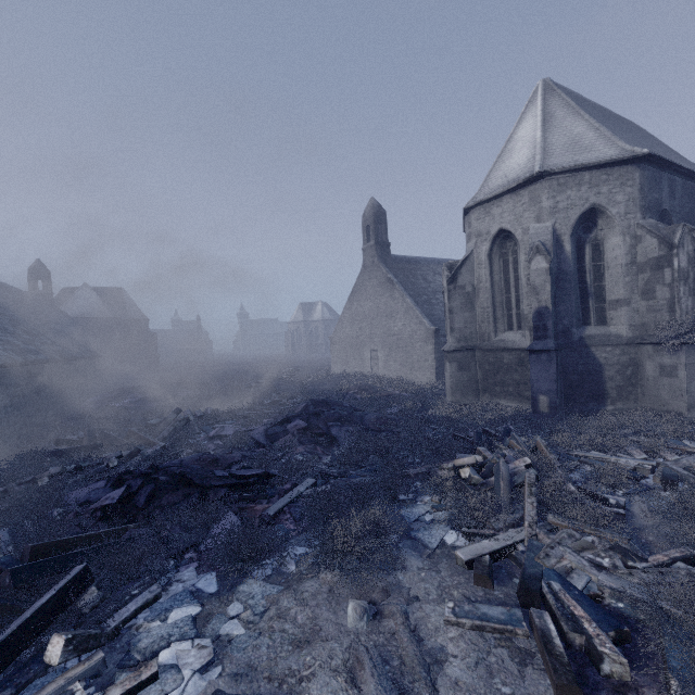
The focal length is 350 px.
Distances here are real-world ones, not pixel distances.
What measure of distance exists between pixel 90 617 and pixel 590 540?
5868mm

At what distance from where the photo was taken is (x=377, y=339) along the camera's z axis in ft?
82.6

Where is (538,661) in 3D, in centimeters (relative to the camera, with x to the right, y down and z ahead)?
(166, 274, 303)

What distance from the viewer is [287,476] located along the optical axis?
6922 millimetres

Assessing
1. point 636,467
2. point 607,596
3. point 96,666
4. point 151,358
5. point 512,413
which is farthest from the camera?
point 151,358

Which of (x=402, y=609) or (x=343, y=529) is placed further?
(x=343, y=529)

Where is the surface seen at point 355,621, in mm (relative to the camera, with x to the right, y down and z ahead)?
(83, 2789, 3535)

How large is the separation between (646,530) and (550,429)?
4909 mm

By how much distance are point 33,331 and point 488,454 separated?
21741mm

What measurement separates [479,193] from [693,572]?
12.2m

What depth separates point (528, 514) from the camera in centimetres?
491

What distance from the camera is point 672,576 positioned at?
3.51 m

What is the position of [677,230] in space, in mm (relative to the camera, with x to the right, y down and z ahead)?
(8692, -3079, 9164)

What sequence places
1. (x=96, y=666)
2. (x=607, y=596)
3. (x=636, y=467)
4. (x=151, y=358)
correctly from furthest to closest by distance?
(x=151, y=358) → (x=636, y=467) → (x=607, y=596) → (x=96, y=666)

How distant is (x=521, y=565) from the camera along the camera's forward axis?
13.5 feet

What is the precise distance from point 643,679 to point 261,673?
3.22 metres

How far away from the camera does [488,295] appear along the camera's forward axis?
1258cm

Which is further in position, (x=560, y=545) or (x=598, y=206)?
(x=598, y=206)

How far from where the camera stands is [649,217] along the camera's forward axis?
10.3 m

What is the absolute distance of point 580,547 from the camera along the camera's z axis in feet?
14.1

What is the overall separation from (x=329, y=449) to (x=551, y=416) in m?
6.27

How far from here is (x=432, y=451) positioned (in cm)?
770

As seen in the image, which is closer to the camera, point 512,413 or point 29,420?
point 512,413
